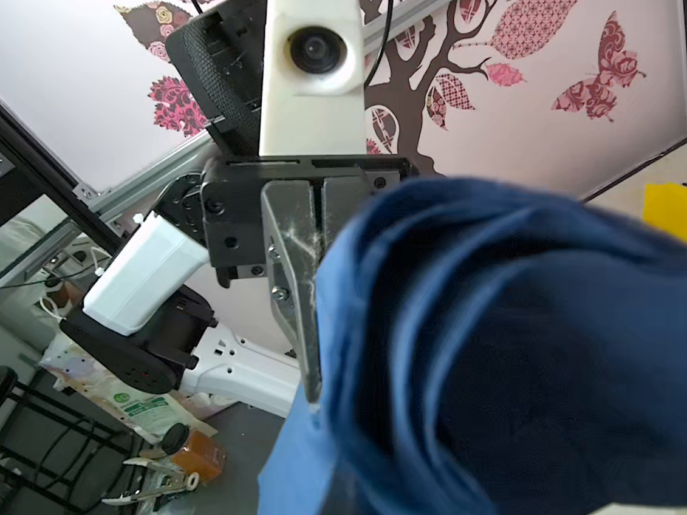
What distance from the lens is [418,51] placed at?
609 millimetres

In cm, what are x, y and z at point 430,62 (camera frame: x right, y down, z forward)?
(14.3, -29.8, 62.0)

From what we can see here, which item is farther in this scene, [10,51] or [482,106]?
[482,106]

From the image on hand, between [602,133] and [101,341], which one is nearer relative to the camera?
[101,341]

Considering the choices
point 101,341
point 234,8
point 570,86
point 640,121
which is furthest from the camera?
point 640,121

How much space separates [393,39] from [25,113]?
20.77 inches

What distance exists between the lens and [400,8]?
552 mm

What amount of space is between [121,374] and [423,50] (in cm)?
56.1

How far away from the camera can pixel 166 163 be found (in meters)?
0.638

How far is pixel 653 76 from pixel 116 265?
88.4cm

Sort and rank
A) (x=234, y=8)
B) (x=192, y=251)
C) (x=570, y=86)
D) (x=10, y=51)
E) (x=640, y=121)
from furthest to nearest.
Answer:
1. (x=640, y=121)
2. (x=570, y=86)
3. (x=10, y=51)
4. (x=192, y=251)
5. (x=234, y=8)

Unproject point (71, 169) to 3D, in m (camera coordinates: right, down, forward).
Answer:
(-0.397, -0.128, 0.655)

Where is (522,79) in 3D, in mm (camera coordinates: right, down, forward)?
(311, -290, 647)

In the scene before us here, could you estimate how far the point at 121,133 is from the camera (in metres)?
0.634

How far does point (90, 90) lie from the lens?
598 millimetres

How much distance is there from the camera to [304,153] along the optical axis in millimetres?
189

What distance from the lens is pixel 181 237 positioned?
0.329m

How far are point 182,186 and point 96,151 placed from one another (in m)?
0.438

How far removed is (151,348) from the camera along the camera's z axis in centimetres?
44.9

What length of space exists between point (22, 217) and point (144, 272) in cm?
55.4

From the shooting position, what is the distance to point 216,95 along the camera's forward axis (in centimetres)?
24.3

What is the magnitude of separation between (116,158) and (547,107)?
28.27 inches

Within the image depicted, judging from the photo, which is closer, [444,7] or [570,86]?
[444,7]
